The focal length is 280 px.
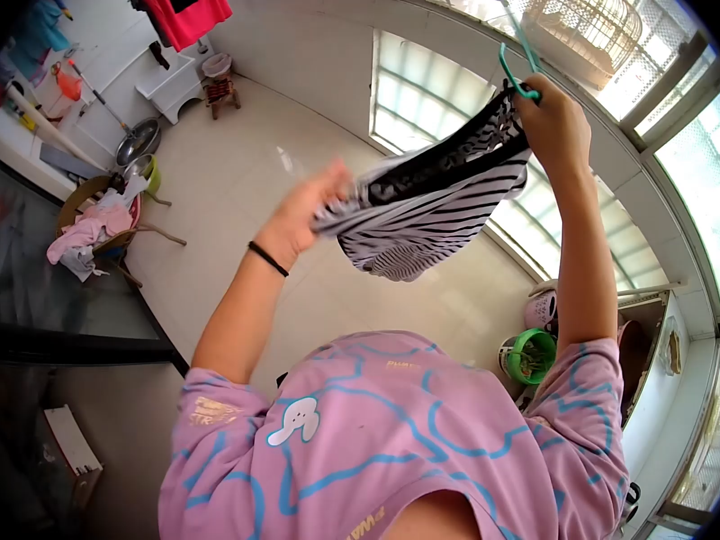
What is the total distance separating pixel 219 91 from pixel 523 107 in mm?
1988

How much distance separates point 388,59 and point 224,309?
122.5 centimetres

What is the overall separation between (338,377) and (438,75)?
1.18 meters

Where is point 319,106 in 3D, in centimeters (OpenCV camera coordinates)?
(-25.0, -103.0, 150.9)

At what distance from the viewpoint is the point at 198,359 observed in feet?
0.91

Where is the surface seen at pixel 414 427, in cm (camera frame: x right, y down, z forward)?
(4.5, 12.7, 19.5)

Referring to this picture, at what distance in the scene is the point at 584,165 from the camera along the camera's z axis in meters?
0.19

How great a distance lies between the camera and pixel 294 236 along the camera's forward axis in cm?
32.8

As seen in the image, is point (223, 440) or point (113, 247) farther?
point (113, 247)

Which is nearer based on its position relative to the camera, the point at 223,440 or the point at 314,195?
the point at 223,440

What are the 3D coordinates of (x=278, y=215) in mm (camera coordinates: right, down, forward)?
(-96, -65, 312)

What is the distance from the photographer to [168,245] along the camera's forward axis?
144.5cm

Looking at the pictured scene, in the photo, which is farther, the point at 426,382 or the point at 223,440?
the point at 426,382

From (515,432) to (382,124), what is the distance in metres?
1.55

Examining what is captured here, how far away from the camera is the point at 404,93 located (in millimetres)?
1119

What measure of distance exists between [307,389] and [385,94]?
1397mm

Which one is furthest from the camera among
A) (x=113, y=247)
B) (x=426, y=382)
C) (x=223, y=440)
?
(x=113, y=247)

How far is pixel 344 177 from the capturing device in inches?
13.81

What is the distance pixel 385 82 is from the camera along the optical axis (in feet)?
3.63

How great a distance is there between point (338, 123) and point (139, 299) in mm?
1601

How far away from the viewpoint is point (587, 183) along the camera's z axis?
19.7cm

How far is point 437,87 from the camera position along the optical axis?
970 mm

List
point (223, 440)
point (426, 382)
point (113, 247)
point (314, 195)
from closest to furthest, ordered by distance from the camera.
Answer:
1. point (223, 440)
2. point (426, 382)
3. point (314, 195)
4. point (113, 247)
